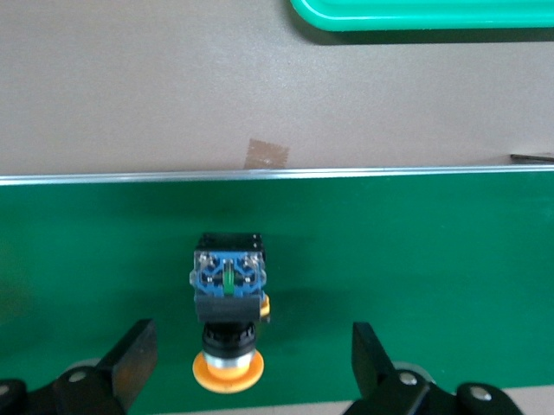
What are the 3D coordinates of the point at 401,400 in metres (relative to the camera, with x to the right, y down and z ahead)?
(0.035, 0.055, 0.095)

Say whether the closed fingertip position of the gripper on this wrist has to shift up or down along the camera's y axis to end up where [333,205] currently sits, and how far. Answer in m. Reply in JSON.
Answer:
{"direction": "up", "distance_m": 0.062}

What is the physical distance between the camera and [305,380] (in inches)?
8.18

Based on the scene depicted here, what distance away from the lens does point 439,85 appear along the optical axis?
0.241 m

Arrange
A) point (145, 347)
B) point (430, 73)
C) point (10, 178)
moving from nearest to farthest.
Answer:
point (145, 347), point (10, 178), point (430, 73)

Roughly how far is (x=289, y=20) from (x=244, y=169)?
10.6cm

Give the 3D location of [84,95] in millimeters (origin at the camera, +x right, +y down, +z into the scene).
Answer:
(-132, -77, 225)

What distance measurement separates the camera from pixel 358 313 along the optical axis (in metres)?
0.200

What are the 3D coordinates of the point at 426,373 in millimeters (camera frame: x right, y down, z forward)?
(93, 104, 211)

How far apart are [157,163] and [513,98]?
26.7cm

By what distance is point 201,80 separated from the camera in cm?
22.9

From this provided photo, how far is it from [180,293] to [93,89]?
0.494ft

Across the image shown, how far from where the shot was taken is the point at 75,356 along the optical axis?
0.633 feet

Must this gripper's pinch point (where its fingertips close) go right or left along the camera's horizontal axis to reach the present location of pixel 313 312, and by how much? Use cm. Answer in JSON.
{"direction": "right", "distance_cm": 3.1}

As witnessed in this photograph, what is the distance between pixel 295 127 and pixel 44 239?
16.8 cm

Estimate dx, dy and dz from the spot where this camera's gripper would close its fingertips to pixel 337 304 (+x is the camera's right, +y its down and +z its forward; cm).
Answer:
(4.5, -0.3, 3.4)

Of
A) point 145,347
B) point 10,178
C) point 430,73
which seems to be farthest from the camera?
point 430,73

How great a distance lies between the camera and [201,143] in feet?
0.783

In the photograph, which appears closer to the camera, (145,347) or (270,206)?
(145,347)

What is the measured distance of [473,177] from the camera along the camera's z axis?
186 millimetres

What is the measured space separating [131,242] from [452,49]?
248mm

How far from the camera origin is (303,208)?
0.183 m

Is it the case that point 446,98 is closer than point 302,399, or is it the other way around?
point 302,399

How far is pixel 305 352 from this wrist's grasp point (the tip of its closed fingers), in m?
0.055

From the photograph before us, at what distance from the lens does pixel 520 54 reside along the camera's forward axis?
0.240 metres

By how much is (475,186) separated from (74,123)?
0.850 feet

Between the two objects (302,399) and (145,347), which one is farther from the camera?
(302,399)
